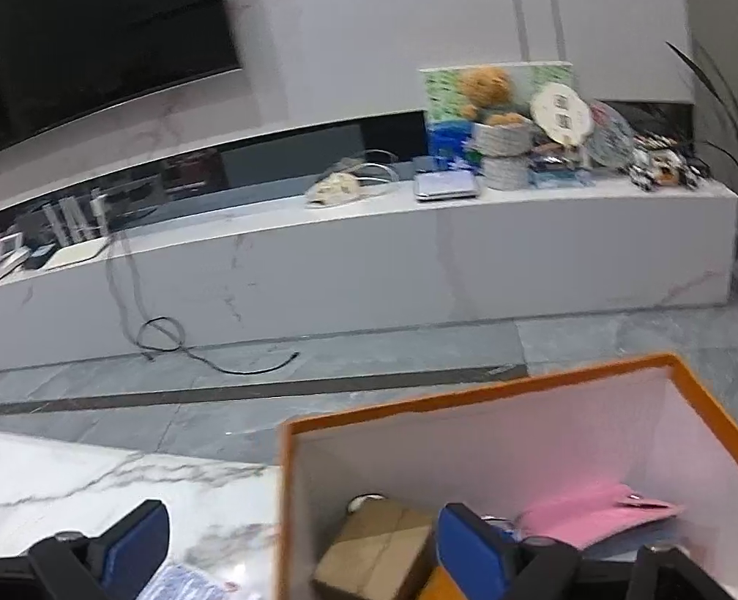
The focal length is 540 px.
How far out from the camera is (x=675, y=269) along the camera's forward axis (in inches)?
48.47

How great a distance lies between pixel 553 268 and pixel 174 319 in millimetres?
966

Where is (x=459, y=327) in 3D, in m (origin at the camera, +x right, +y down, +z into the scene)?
(0.220, 0.064, 1.332)

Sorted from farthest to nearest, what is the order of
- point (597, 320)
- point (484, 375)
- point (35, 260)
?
1. point (35, 260)
2. point (597, 320)
3. point (484, 375)

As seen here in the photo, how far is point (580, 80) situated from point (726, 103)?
0.43 m

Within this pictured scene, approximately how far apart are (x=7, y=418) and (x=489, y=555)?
1.59m

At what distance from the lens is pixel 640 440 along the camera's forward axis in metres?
0.29

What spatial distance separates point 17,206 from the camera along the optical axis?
1.55m

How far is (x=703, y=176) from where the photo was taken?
121.3 cm

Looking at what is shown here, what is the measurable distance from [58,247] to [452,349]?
1189 mm

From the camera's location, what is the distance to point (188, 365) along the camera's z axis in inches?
53.89

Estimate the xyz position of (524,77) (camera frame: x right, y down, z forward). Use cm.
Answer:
(40.1, -57.0, 128.1)

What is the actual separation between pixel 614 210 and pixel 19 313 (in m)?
1.65

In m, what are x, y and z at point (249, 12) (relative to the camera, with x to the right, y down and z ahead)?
(-0.284, -0.760, 1.273)

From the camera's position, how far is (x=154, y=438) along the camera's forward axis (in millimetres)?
1118

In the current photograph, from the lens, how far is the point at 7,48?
1.21 metres

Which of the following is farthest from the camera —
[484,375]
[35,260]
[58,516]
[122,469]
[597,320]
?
[35,260]

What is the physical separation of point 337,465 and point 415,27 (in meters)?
1.28

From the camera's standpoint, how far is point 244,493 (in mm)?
374

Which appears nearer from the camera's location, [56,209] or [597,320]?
[597,320]

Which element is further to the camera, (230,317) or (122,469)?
(230,317)

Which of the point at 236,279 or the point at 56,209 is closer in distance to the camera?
the point at 236,279

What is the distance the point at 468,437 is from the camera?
0.896 ft
